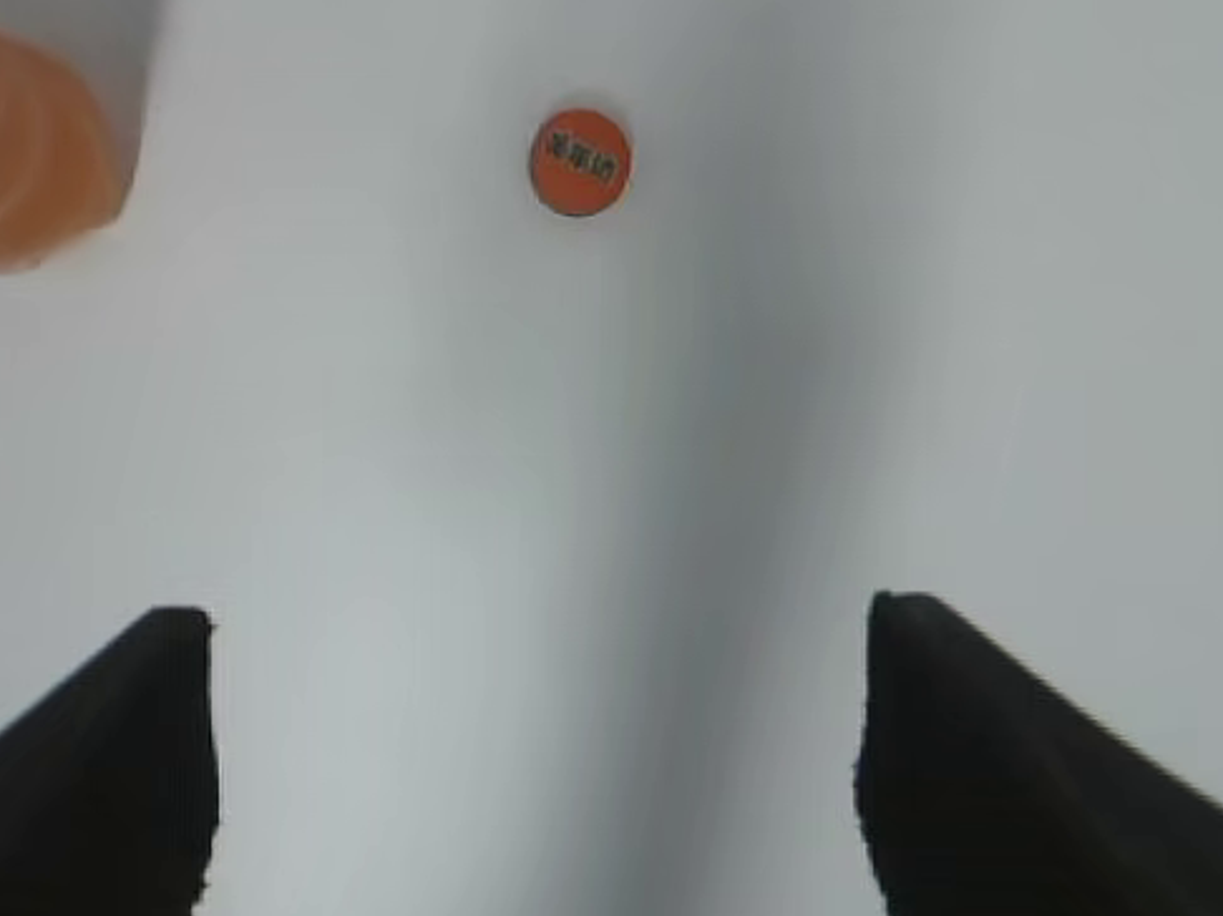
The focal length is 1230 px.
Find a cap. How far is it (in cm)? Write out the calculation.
Pixel: (580, 159)
Edge pixels: (581, 109), (581, 215)
Size in pixels = 215 - 109 = 106 px
True size ≈ 3.0 cm
Distance = focal length · true size / size in pixels = 1230 · 3.0 / 106 = 34.8 cm
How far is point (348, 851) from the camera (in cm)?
35.5
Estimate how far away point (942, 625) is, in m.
0.11
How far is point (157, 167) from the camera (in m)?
0.35
